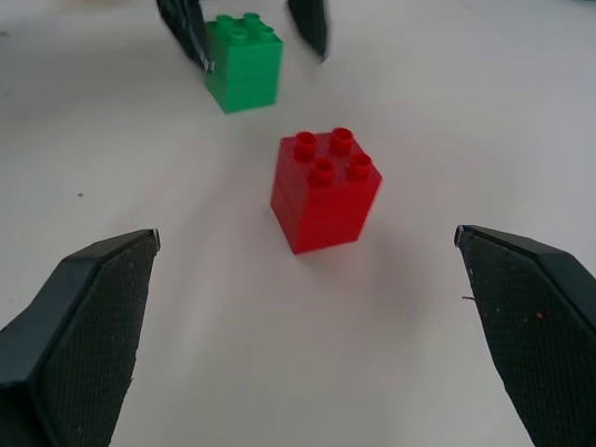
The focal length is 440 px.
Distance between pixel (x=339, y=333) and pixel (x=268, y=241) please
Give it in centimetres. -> Close to 5 centimetres.
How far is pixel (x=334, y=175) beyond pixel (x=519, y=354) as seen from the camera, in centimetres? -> About 8 centimetres.
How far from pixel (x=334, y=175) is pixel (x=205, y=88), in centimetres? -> The distance is about 12 centimetres.
